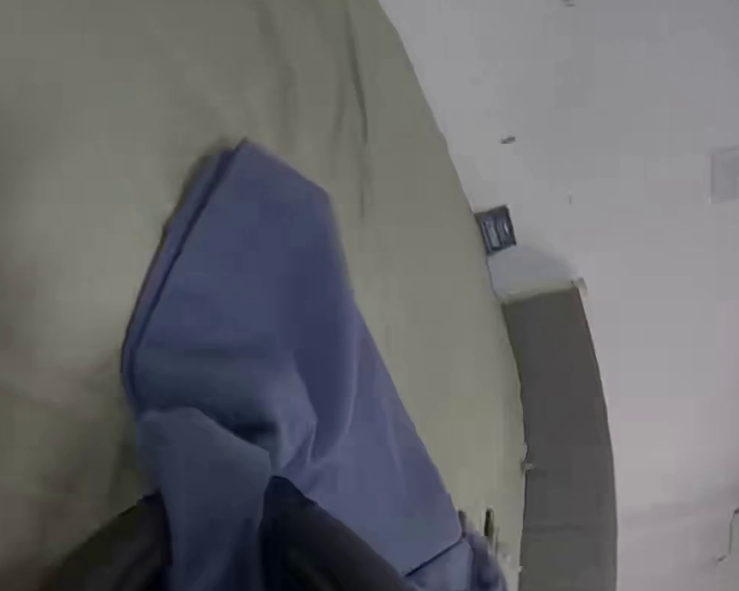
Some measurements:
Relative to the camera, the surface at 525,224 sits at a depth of 139.9 cm.
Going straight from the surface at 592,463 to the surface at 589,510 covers 13.0 cm.
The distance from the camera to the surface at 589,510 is 98.2 cm.
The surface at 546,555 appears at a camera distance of 93.9 cm.
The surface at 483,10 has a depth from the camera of 89.7 cm.
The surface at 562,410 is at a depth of 119.6 cm.
